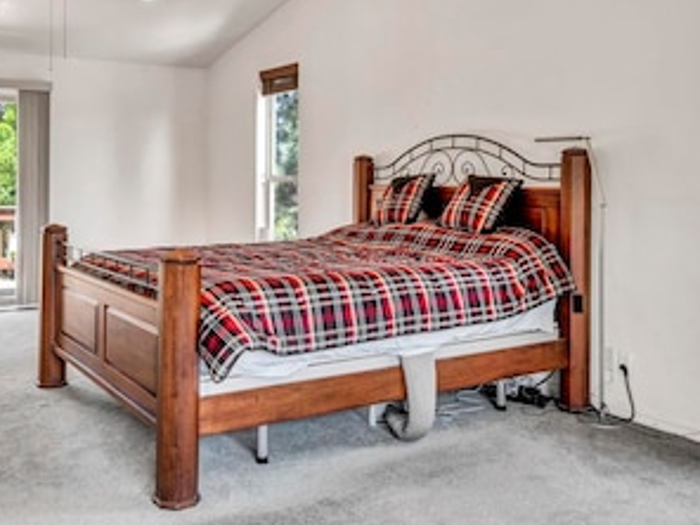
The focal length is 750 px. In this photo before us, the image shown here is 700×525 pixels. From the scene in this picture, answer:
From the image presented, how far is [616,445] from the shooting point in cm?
366

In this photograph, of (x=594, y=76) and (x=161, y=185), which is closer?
(x=594, y=76)

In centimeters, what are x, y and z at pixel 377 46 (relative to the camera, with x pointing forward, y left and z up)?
(531, -19, 156)

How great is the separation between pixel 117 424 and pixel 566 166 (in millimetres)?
2611

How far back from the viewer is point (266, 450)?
327 cm

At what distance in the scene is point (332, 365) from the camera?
326 centimetres

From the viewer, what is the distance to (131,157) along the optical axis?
7.13m

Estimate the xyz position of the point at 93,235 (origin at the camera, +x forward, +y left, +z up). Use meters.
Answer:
(7.02, 2.47, 0.26)

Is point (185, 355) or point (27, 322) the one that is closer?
point (185, 355)

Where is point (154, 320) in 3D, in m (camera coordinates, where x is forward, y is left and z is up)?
(3.03, 0.80, -0.23)

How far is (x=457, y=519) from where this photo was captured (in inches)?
112

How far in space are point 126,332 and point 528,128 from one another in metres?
2.52

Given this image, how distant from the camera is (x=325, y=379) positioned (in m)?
3.23

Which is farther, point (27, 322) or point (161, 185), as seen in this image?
point (161, 185)

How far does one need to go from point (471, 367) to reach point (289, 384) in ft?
3.34

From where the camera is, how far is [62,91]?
666 centimetres

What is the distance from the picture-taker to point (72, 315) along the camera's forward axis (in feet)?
13.2

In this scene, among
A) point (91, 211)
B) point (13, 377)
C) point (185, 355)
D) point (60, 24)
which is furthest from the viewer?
point (91, 211)

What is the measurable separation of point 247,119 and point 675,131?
4063mm

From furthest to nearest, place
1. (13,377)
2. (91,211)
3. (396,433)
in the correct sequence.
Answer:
1. (91,211)
2. (13,377)
3. (396,433)

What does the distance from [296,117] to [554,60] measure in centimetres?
259

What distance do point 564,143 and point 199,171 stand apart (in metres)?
4.34

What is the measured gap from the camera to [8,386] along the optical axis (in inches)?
166
